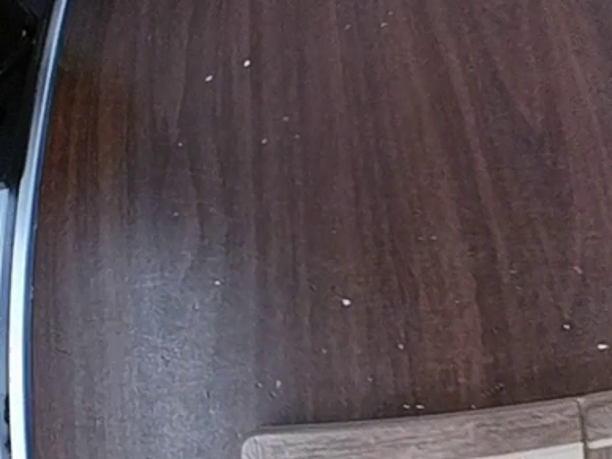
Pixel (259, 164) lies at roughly 26.8 cm from the camera.
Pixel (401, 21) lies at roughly 28.5 cm from the camera.
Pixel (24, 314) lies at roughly 25.8 cm from the camera.
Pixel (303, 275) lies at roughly 24.9 cm from the camera.
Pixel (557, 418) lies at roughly 19.4 cm from the camera.
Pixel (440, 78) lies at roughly 27.2 cm from the camera.
